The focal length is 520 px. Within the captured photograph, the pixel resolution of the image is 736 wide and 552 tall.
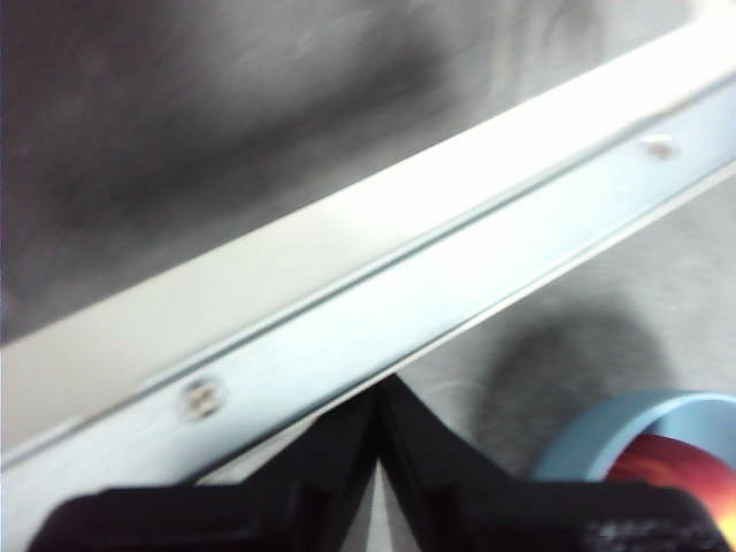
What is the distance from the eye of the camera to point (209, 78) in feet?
0.64

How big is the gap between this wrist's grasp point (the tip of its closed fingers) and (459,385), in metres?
0.10

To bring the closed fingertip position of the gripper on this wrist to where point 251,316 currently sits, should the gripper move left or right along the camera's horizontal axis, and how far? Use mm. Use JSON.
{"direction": "left", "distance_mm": 26}

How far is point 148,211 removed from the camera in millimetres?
188

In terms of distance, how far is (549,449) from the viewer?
236 mm

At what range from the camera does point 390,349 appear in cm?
11.1

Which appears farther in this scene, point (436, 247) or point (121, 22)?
point (121, 22)

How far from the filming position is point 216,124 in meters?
0.20

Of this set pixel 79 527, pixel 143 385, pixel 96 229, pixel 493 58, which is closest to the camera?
pixel 79 527

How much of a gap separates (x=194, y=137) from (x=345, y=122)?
0.06 m

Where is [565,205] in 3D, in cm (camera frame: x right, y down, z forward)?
(4.5, -1.7, 12.5)

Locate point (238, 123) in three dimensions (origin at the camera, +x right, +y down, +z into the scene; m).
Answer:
(-0.052, -0.058, 0.197)

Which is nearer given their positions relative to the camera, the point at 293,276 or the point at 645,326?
the point at 293,276

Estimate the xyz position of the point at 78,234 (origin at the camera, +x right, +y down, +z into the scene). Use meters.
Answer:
(-0.103, -0.015, 0.181)

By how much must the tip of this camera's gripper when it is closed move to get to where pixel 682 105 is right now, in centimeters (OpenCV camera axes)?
(7.9, -7.1, 0.3)

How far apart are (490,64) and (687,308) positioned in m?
0.15

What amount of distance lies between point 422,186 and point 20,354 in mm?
91

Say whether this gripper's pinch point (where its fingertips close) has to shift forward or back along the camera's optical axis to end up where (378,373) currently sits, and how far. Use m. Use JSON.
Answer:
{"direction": "back", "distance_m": 0.023}

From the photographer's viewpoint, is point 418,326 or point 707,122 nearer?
point 418,326

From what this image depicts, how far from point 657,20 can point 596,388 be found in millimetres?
181

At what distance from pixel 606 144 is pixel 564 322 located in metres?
0.13

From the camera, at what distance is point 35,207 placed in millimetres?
177

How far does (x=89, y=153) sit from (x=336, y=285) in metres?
0.12

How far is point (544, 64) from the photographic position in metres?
0.24

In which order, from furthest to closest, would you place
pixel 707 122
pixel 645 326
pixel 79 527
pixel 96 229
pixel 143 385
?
1. pixel 645 326
2. pixel 96 229
3. pixel 707 122
4. pixel 143 385
5. pixel 79 527

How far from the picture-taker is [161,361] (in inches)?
4.12

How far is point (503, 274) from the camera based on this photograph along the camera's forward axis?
11.9 cm
